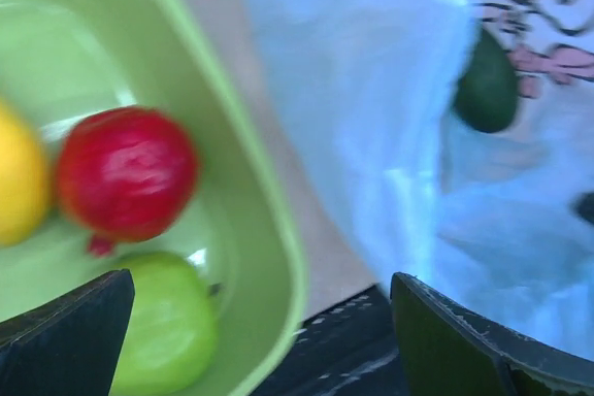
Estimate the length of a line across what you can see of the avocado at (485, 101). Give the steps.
Real span: about 6.6 cm
Endpoints: (474, 128), (506, 52)
Span in pixels = sqrt((506 - 474)^2 + (128 - 52)^2) = 82 px
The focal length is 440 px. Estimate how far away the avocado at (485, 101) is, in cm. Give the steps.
Distance = focal length * real span / span in pixels = 440 * 6.6 / 82 = 35.4 cm
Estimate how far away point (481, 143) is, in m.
0.392
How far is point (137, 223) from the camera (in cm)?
22.2
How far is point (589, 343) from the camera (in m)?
0.224
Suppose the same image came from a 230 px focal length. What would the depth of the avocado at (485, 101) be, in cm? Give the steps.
Distance = focal length * real span / span in pixels = 230 * 6.6 / 82 = 18.5 cm
